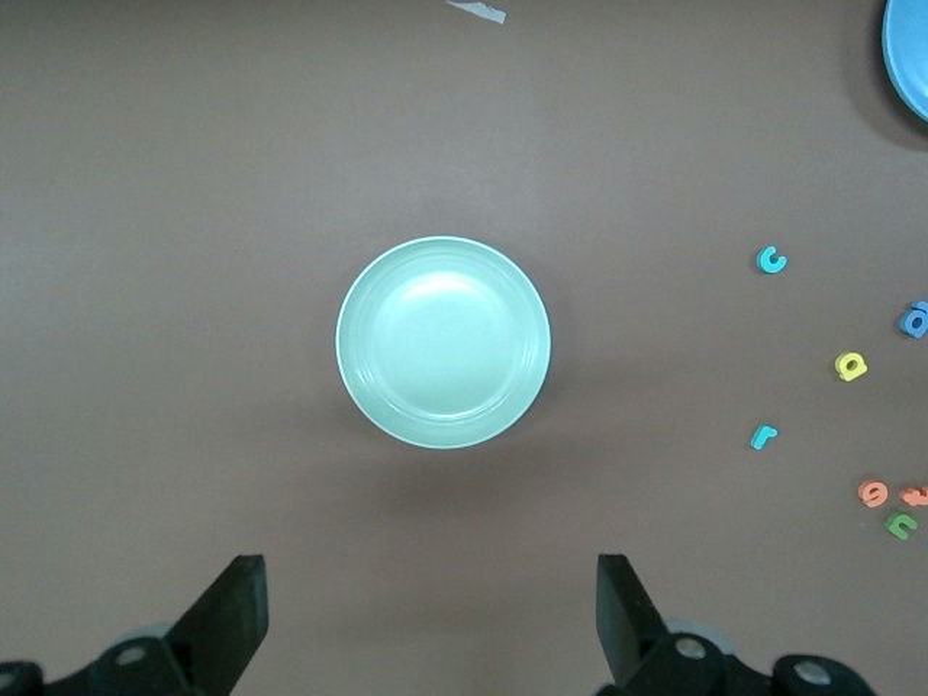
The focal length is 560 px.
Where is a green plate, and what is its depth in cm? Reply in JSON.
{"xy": [444, 342], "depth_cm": 53.5}
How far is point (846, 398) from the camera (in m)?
0.559
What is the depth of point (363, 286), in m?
0.513
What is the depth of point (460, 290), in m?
0.528
